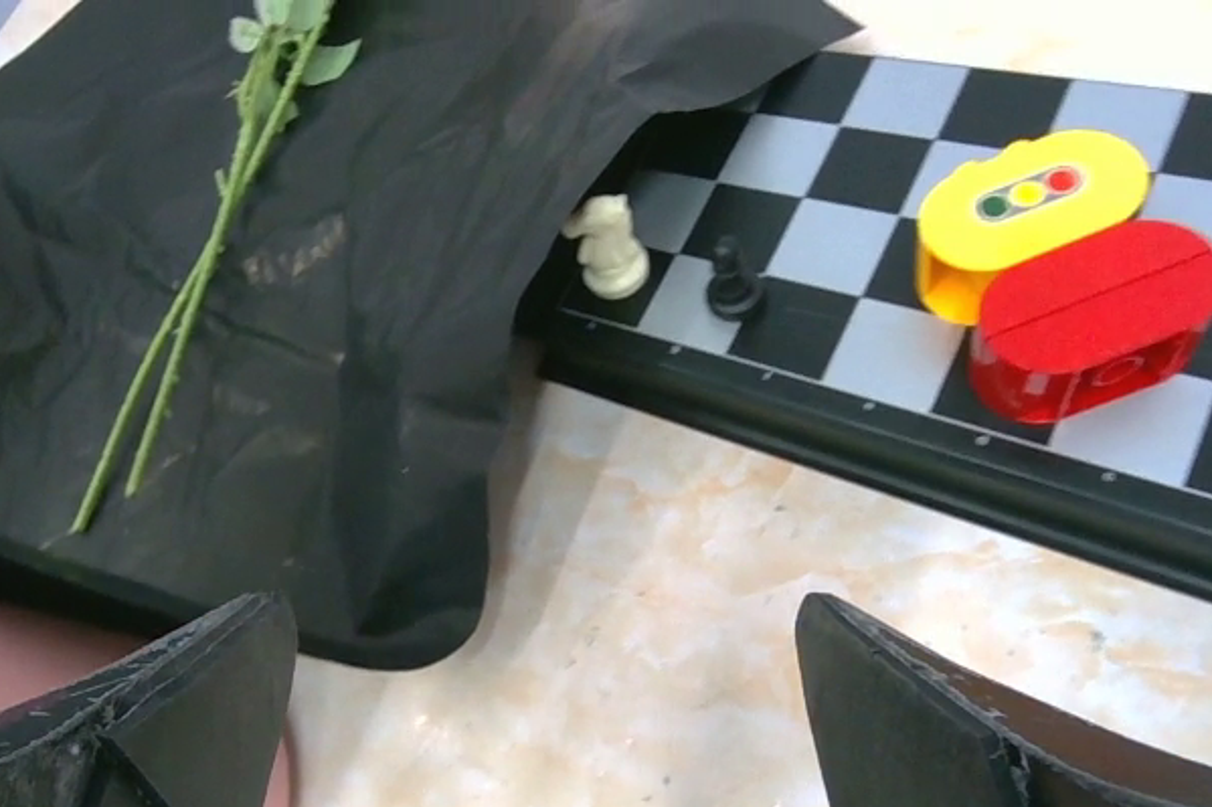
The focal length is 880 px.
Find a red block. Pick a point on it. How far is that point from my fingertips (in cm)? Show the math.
Where the fingertips would meet: at (537, 612), depth ~ 14.9 cm
Red block: at (1099, 312), depth ~ 24.0 cm
Forward = object depth - fingertip depth = 24.0 - 14.9 = 9.1 cm
Right of the fingertips ~ 15.3 cm
Down from the fingertips ~ -7.0 cm
Total distance = sqrt(forward**2 + right**2 + down**2) = sqrt(9.1**2 + 15.3**2 + (-7.0)**2) = 19.1 cm
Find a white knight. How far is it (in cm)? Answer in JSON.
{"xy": [612, 251], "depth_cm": 31.7}
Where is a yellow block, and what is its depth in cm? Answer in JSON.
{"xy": [1028, 201], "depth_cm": 25.9}
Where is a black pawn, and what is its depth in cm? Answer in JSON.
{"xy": [735, 284], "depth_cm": 30.5}
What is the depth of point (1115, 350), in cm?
23.6
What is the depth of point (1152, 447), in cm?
25.2
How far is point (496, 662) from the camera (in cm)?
33.4
